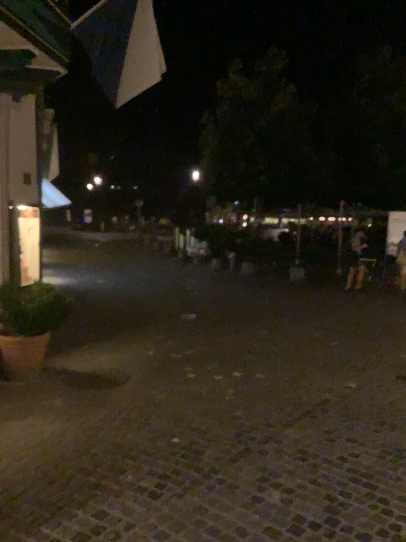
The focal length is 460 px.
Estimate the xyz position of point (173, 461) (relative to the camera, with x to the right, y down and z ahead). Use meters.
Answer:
(-0.20, 1.36, 3.17)

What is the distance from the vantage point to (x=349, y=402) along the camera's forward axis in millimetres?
4406

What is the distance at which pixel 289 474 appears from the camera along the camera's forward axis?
3.06m

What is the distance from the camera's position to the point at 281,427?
12.4ft

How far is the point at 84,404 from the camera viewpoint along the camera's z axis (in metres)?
4.19

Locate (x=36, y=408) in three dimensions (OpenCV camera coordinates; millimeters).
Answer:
(-1475, 1273, 4051)

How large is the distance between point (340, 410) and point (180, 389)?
1.57 meters

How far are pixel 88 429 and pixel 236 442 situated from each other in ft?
3.89

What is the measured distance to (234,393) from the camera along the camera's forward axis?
454cm

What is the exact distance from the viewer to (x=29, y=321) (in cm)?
466

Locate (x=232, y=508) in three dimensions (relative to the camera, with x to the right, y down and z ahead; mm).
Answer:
(177, 1414, 2658)

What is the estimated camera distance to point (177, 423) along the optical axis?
381cm

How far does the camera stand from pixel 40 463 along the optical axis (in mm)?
3113

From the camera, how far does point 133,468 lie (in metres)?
3.08
